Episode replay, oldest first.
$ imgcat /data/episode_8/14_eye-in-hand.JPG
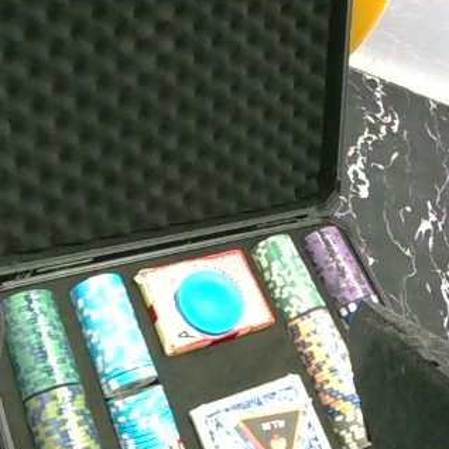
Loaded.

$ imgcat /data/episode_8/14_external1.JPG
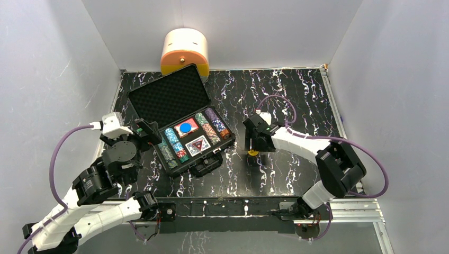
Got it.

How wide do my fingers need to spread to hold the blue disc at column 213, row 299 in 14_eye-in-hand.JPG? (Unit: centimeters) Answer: 5.0 cm
